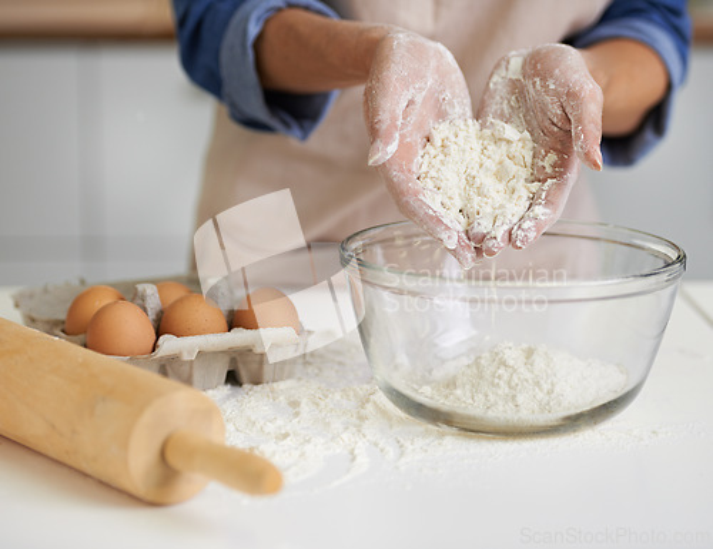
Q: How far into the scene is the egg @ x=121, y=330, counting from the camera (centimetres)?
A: 83.4 centimetres
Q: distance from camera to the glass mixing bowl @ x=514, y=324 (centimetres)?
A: 87.3 centimetres
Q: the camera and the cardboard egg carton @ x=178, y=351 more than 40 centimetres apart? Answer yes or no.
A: yes
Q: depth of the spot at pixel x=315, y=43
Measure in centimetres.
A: 100.7 centimetres
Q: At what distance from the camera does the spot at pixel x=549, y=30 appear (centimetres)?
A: 113.0 centimetres
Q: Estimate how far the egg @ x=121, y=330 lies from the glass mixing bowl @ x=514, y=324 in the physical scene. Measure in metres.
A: 0.271 metres
